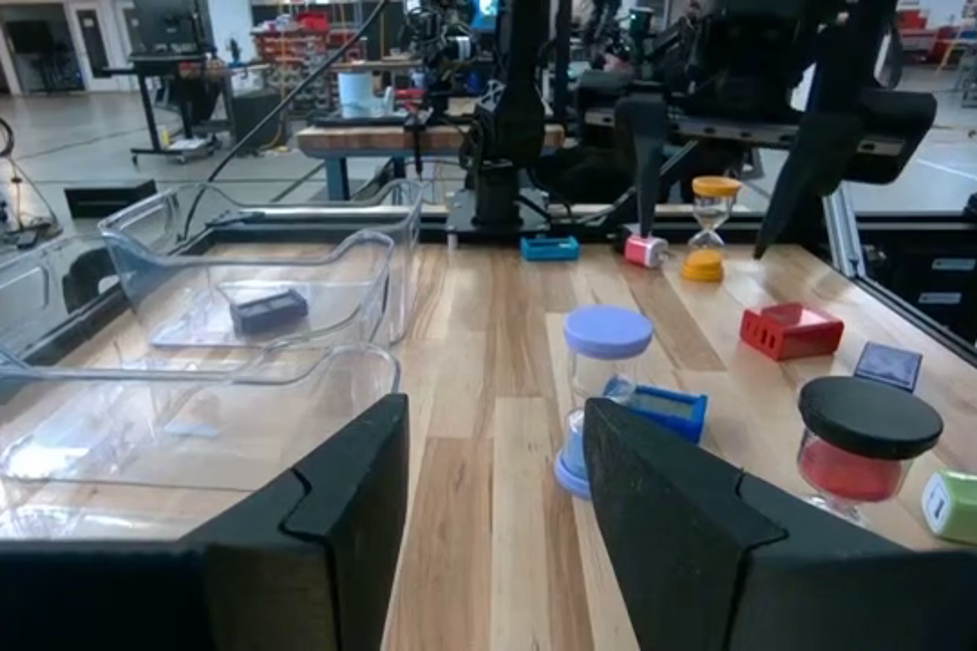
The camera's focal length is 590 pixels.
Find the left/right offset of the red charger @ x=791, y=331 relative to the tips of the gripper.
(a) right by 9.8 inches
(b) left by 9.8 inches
(a) right by 9.8 inches
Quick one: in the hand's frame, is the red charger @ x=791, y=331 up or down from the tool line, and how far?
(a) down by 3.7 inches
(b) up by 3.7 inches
(a) down by 3.7 inches
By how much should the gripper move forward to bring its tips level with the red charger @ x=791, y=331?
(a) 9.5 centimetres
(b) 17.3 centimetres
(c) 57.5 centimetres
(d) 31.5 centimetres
(d) 31.5 centimetres
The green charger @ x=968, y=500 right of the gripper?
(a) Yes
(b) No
(a) Yes
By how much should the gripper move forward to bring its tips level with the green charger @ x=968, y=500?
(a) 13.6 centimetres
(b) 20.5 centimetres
(a) 13.6 centimetres
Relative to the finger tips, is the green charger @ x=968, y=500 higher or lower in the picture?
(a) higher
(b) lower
(b) lower
